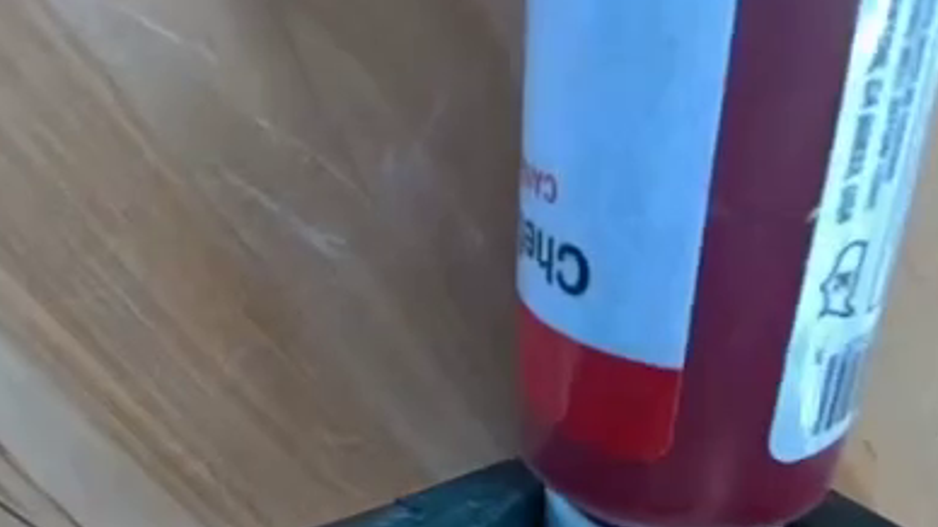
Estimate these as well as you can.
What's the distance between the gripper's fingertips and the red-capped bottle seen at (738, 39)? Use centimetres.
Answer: 6.7
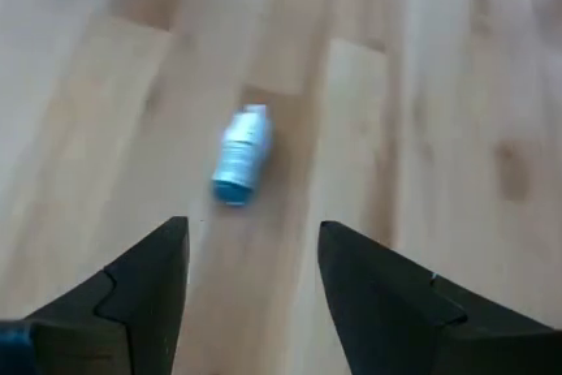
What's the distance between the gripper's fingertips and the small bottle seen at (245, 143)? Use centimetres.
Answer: 8.6
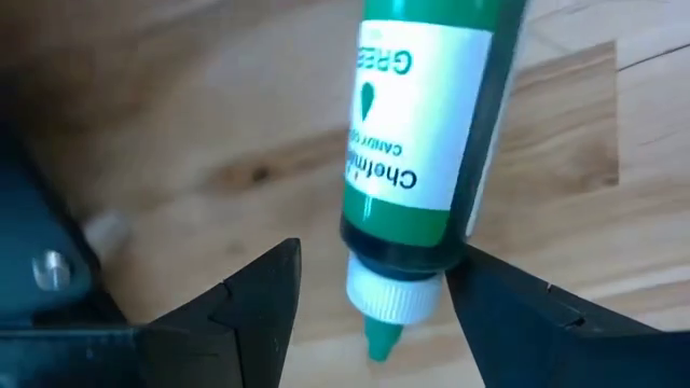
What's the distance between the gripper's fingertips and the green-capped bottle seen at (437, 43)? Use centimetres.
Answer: 6.6
